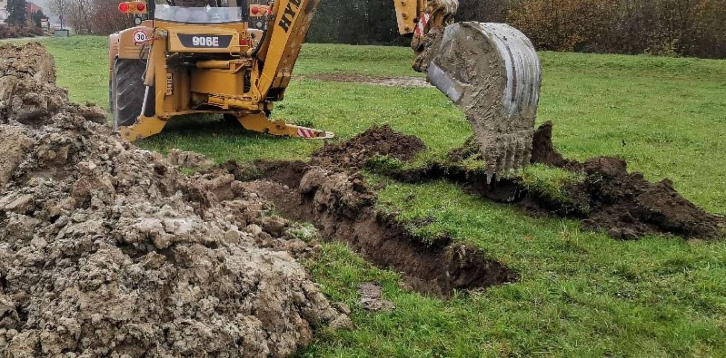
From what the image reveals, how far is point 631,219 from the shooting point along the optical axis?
6.29 metres

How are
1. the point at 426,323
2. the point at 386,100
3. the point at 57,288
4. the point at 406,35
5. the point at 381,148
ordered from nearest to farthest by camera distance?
the point at 57,288, the point at 426,323, the point at 406,35, the point at 381,148, the point at 386,100

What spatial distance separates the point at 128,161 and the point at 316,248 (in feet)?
5.74

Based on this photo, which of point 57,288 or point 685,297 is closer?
point 57,288

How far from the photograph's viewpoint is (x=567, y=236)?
19.4 feet

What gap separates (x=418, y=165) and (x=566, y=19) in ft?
80.3

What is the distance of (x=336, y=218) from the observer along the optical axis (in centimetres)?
686

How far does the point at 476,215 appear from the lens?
254 inches

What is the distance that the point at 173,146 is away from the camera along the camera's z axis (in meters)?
9.61

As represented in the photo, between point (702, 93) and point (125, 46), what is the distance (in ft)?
48.2

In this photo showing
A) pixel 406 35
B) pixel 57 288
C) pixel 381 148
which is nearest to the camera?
pixel 57 288

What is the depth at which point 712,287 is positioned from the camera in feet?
16.4

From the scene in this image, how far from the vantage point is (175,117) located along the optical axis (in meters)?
11.1

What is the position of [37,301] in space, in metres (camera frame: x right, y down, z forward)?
(-1.80, 0.68, 3.55)

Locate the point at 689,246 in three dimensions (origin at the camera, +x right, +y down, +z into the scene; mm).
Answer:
(2947, 609, 5809)

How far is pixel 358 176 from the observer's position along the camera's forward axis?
7434mm

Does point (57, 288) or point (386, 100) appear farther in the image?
point (386, 100)

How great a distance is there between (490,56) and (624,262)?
88.6 inches

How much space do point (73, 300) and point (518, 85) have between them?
435 cm

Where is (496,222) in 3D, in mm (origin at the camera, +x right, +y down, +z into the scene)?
(1309, 427, 6309)

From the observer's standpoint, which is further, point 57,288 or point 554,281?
point 554,281

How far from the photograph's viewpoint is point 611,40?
28.8 meters

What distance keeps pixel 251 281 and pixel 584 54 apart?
24.5m
